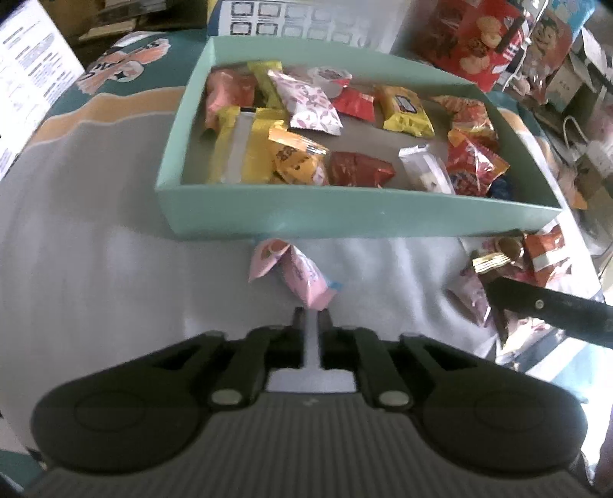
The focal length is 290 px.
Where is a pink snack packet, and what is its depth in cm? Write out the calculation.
Location: (303, 277)
Edge pixels: (253, 255), (336, 292)
Apparent span = √((336 − 253)² + (292 − 255)²) = 91 px
Real span ≈ 5.9 cm
Distance from the camera = focal length × real span / apparent span = 290 × 5.9 / 91 = 18.8 cm
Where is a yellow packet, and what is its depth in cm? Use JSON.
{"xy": [405, 115], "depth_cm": 28.2}
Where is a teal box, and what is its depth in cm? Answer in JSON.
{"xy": [196, 210], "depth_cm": 16.1}
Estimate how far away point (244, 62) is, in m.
0.286
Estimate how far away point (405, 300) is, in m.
0.200
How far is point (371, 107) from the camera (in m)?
0.281
